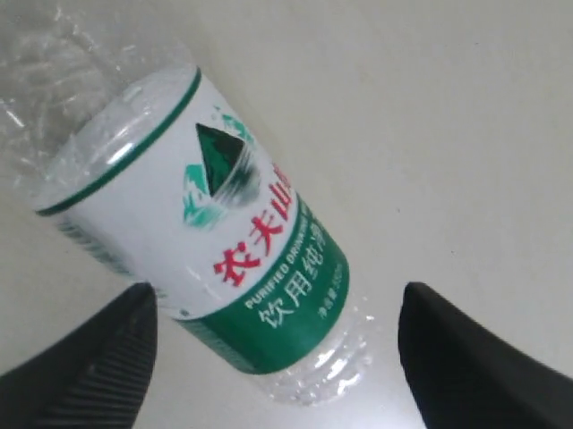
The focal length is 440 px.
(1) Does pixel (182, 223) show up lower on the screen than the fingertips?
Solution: no
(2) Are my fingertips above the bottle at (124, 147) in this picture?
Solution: no
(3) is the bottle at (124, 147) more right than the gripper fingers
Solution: no
